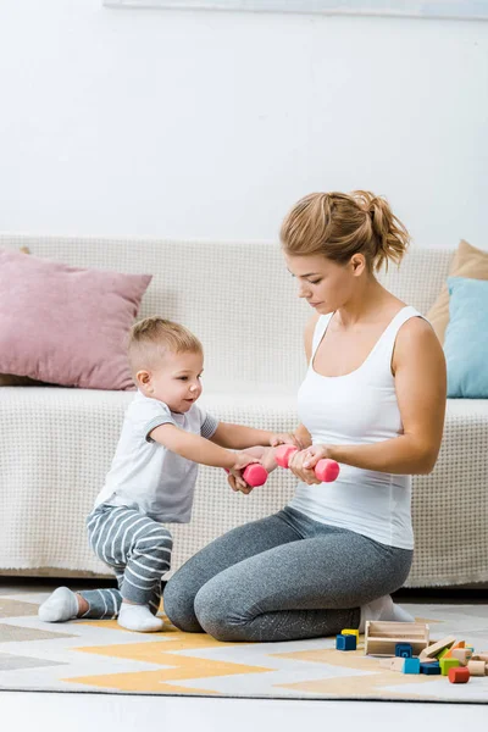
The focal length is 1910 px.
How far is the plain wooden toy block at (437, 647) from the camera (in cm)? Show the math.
Edge pixels: (421, 660), (455, 638)
Actual size ≈ 7.1 cm
Size in pixels = sqrt((455 - 421)^2 + (660 - 638)^2) = 40 px
Distance from the camera = focal length * actual size / size in pixels = 1910 * 7.1 / 40 = 339.0 cm
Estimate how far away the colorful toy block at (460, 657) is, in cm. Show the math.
Edge pixels: (443, 656), (472, 656)
Actual size ≈ 4.9 cm
Size in pixels = 472 - 443 = 29 px
Distance from the camera = focal length * actual size / size in pixels = 1910 * 4.9 / 29 = 322.7 cm
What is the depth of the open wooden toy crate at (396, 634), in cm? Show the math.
Edge pixels: (364, 638), (429, 638)
Actual size ≈ 11.7 cm
Size in pixels = 429 - 364 = 65 px
Distance from the camera = focal length * actual size / size in pixels = 1910 * 11.7 / 65 = 343.8 cm
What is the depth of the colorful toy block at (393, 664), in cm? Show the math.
Edge pixels: (379, 662), (403, 665)
Actual size ≈ 4.2 cm
Size in pixels = sqrt((403 - 379)^2 + (665 - 662)^2) = 24 px
Distance from the camera = focal length * actual size / size in pixels = 1910 * 4.2 / 24 = 334.2 cm
